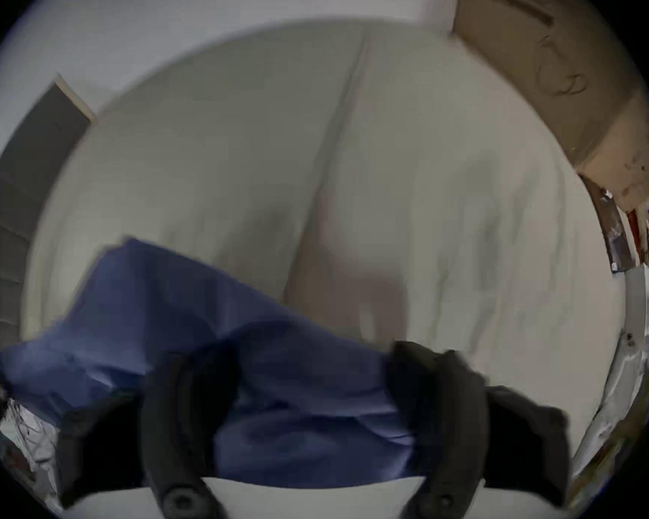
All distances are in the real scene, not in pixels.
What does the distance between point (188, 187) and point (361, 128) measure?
13.6 centimetres

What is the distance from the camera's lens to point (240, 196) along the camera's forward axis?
0.405 feet

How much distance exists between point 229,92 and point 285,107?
0.085m

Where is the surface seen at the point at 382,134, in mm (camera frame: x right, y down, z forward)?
(43, -89, 132)

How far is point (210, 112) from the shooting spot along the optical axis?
0.153 metres

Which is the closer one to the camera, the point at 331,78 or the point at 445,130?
the point at 445,130

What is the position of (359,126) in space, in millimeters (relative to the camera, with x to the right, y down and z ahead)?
(27, -98, 135)

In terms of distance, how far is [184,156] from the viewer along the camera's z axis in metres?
0.139

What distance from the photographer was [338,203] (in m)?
0.121

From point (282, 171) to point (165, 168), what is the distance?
0.113 metres

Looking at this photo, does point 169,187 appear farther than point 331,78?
No

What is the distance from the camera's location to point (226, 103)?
0.155 meters

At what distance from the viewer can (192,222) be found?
0.121 meters

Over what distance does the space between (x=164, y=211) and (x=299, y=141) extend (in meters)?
0.113

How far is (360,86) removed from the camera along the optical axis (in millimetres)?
150

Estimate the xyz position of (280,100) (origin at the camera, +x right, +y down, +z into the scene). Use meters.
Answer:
(-0.037, -0.141, 0.149)

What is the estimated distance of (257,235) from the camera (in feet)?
0.381

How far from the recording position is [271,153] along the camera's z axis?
0.132 meters

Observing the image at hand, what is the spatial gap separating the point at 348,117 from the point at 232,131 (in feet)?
0.309

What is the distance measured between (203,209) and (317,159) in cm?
8.3

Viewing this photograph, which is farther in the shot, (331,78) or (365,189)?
(331,78)
